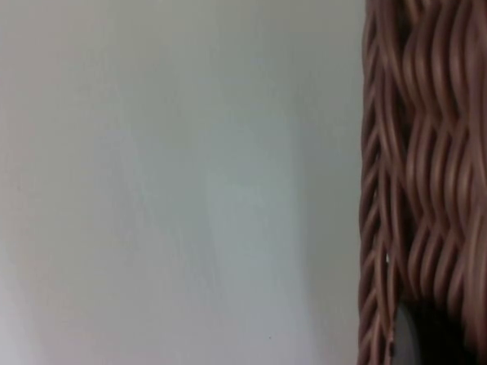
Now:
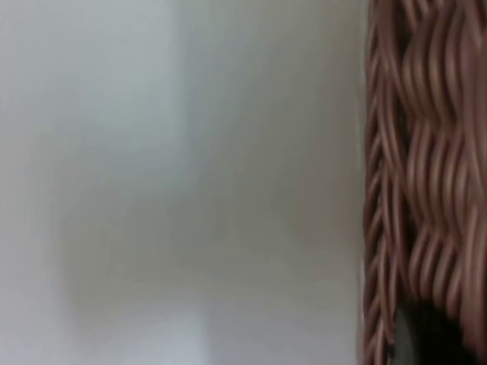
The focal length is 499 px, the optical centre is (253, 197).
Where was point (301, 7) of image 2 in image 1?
out of view
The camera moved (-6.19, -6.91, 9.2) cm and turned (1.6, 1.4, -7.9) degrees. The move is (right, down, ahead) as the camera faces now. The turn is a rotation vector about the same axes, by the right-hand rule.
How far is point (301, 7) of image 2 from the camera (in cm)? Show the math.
Match in image 1: out of view, so can't triangulate
Estimated depth ≈ 13.9 cm
